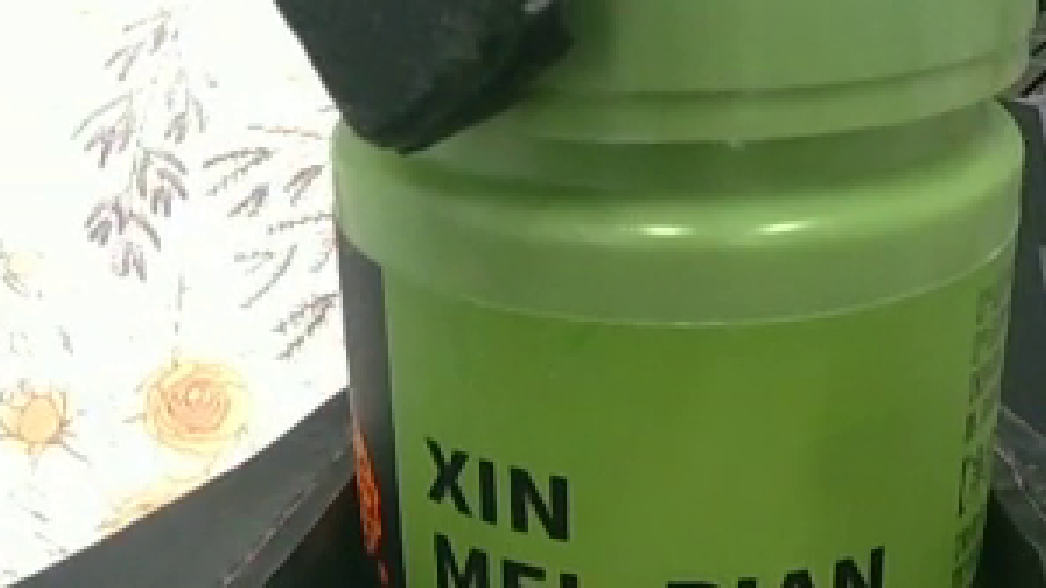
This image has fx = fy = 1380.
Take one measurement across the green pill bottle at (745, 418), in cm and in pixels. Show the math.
Real size: about 4.3 cm
Opposite edges: (353, 386), (988, 438)
Size in pixels = sqrt((988 - 353)^2 + (438 - 386)^2) = 637 px
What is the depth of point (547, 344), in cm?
8.0
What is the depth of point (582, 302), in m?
0.078
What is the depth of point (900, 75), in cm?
7.7
